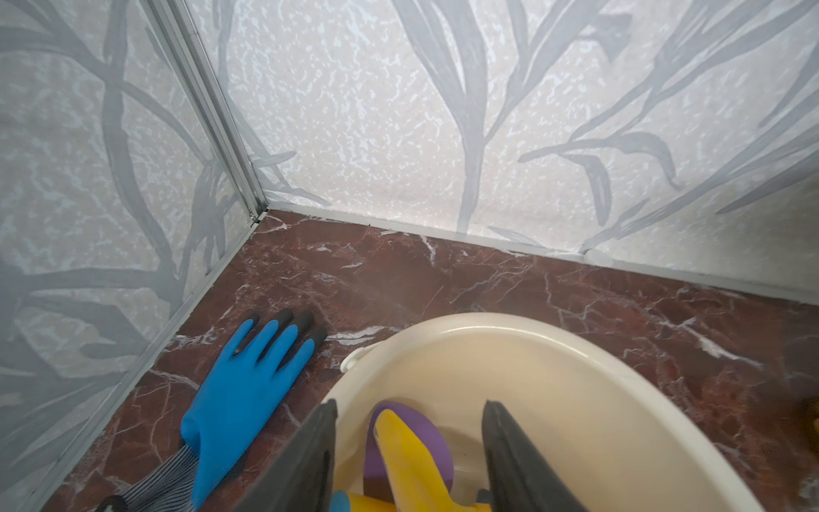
**Question:** On which side of the blue glove, right or left as the camera sees it, should a brace go so it doesn't tip when the gripper pulls it sideways?
A. left
B. right
**Answer:** B

**Question:** For the blue glove to switch to the other side of the gripper, must it move left or right in the camera's view?
A. right
B. left
**Answer:** A

**Question:** To slide the bucket seen at x=629, y=454 away from the centre of the photo, which side of it should I push, right or left?
A. left
B. right
**Answer:** A

**Question:** In a re-render with exponential distance fog, which would show stronger contrast, the blue glove or the purple trowel?
A. the purple trowel
B. the blue glove
**Answer:** A

**Question:** Using a depth slice that isolates whichever of the blue glove and the purple trowel is nearer, would the slice exclude the purple trowel?
A. no
B. yes
**Answer:** A

